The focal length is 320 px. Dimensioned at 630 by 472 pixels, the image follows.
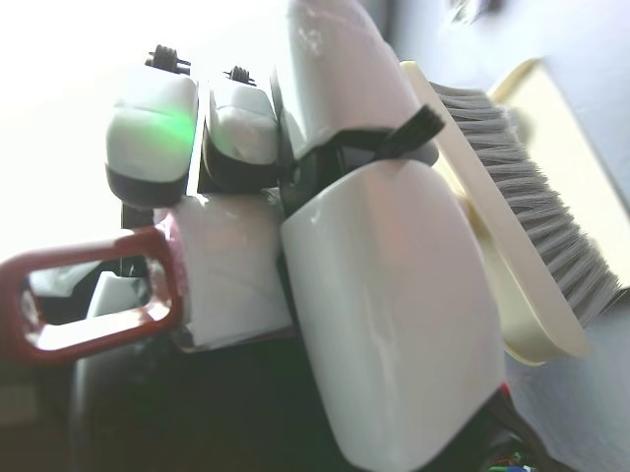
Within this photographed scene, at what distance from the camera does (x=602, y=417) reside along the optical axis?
0.940ft

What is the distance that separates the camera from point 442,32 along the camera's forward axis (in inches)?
12.20

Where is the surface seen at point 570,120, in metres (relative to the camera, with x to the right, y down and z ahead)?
(0.178, -0.094, 0.210)

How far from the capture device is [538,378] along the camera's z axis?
0.374 metres

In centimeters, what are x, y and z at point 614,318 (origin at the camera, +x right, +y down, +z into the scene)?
(23.7, 5.2, 23.6)

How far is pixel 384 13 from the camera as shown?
39.1 centimetres

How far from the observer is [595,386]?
0.929 feet

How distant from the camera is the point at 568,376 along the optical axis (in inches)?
12.49

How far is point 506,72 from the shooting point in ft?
0.828

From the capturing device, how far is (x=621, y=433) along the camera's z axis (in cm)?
26.8

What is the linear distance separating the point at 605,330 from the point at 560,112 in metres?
0.183

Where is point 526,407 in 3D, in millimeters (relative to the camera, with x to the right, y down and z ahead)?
(300, 221, 433)

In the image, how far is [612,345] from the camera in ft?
0.808
